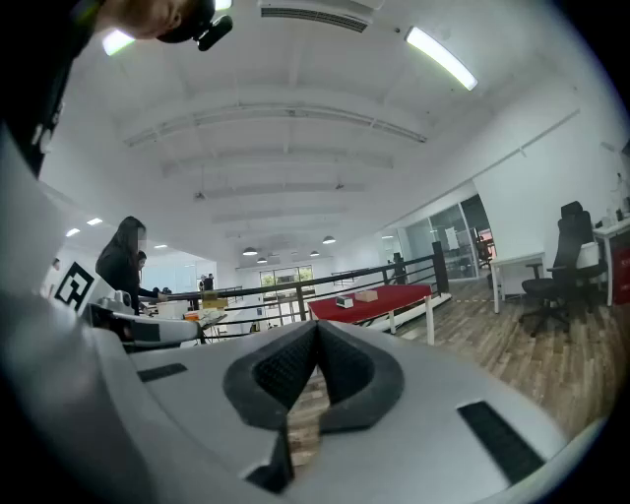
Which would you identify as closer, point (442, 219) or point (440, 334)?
point (440, 334)

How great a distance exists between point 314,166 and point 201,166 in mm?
2724

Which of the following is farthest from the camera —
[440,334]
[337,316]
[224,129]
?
[224,129]

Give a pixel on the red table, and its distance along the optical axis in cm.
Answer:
[390,298], 124.7 cm

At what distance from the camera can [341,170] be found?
3.874 metres

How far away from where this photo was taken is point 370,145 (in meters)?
2.932

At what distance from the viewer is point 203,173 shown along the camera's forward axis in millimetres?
2799

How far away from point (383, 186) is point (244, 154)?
3855 millimetres

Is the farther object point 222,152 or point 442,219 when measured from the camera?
point 442,219

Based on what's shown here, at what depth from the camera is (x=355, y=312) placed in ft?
3.647

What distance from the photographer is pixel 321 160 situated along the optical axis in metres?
3.144

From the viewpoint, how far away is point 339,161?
3.232m

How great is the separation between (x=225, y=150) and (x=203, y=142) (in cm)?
48.8

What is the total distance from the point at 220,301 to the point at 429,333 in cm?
250.1

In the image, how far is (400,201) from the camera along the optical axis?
11.733 ft

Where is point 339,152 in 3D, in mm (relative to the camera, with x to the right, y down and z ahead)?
(517, -2243, 3128)

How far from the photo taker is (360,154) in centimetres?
322.9

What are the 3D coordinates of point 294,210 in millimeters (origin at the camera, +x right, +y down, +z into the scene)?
(-847, -1380, 5432)
